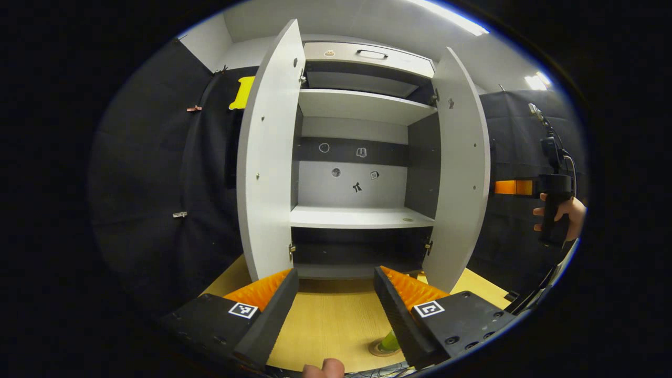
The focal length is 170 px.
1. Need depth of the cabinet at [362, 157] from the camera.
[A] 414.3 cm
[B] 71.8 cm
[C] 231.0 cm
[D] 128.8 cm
B
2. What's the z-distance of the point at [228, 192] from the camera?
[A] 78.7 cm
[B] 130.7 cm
A
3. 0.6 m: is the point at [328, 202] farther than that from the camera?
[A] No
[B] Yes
B
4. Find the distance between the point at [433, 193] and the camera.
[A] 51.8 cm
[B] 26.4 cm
A
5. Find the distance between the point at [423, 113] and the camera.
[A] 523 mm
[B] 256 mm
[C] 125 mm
A
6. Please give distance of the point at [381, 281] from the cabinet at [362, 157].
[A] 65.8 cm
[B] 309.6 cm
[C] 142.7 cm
A
